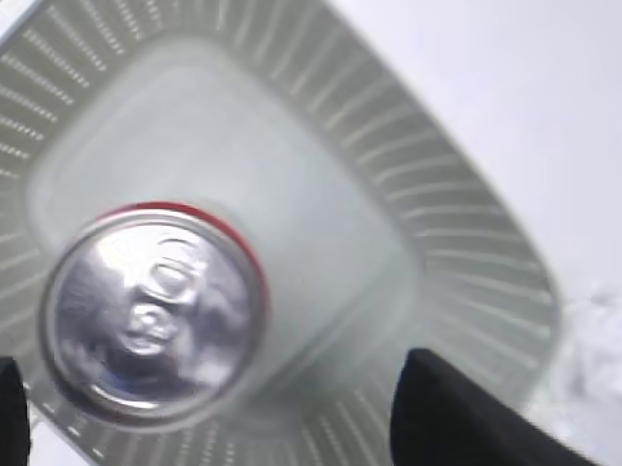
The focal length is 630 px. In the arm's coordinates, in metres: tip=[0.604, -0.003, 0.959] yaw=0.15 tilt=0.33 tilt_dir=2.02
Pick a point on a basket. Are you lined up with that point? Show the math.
Basket: at (451, 233)
Spot straight below the gripper: (246, 287)
Offset right in the image ≈ 0.079 m
Offset up in the image ≈ 0.028 m
Image right, in the arm's axes = (cos(yaw), sin(yaw)) = (cos(0.15), sin(0.15)) = (0.989, 0.149)
Image up, in the arm's axes = (-sin(yaw), cos(yaw)) = (-0.149, 0.989)
Move = offset right · image right + offset up · image up = 0.079 · (0.989, 0.149) + 0.028 · (-0.149, 0.989) = (0.074, 0.039) m
Target = tip + move = (0.604, -0.003) + (0.074, 0.039) = (0.678, 0.036) m
Length of the move = √(0.074² + 0.039²) = 0.084 m
Lined up (within 0.02 m)? 0.084 ≥ 0.02, so no
